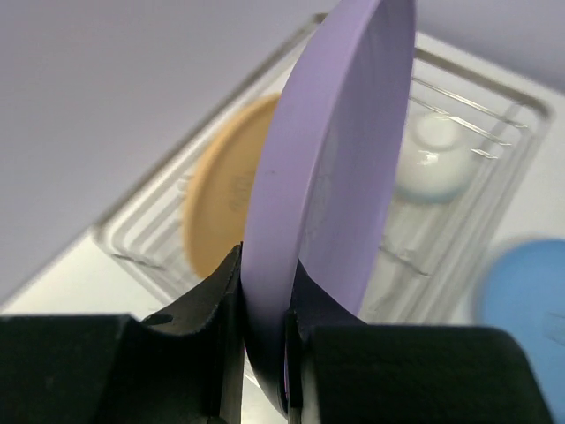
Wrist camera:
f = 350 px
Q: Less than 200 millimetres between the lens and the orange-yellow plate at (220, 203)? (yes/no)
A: No.
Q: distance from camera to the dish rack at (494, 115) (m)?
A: 0.506 metres.
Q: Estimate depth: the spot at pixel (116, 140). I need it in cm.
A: 40.1 centimetres.
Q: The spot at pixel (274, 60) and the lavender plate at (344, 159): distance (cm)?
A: 40.0 centimetres.
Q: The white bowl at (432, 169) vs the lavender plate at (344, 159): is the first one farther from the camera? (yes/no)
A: Yes.
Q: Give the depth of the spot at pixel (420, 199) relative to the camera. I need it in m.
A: 0.424 metres.
